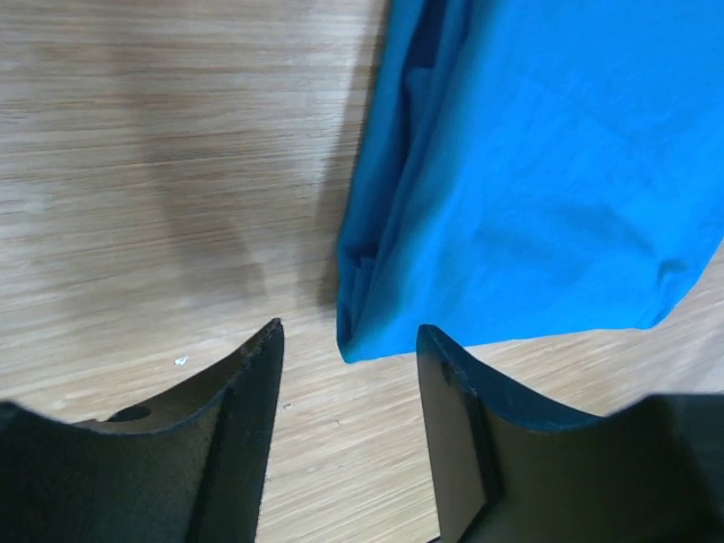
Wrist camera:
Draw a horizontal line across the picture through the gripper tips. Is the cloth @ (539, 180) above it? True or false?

True

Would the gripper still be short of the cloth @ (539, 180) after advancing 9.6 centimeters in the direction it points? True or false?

False

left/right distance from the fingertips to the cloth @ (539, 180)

Right 6.7 centimeters

